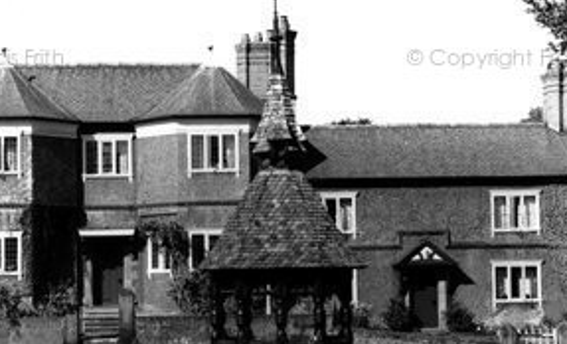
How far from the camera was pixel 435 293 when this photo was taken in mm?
55138

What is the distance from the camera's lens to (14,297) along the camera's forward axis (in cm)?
5035

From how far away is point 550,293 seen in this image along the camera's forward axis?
55.5 meters

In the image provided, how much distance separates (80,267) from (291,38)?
11.8 m

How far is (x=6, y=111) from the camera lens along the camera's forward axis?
51.4 meters

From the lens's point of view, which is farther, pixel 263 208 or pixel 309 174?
pixel 309 174

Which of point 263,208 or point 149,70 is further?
point 149,70

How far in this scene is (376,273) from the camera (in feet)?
180

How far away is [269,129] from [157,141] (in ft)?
72.5

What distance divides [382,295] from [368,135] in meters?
6.44

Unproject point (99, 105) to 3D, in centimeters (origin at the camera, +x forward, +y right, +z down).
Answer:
(5425, -657, -237)

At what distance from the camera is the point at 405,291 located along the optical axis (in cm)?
5485

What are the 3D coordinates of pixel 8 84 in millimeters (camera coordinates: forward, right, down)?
(52459, -9500, -3040)

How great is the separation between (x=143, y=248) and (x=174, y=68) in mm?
7144

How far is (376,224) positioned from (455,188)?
3.23m

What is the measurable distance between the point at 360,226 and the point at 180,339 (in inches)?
503

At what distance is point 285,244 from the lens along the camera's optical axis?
30.1m

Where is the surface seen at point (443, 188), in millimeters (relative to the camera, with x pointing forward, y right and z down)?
(55816, 5884, 620)

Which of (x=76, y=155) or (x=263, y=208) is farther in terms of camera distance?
(x=76, y=155)

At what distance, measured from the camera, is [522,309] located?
5512cm

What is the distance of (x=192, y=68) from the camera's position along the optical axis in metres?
55.9
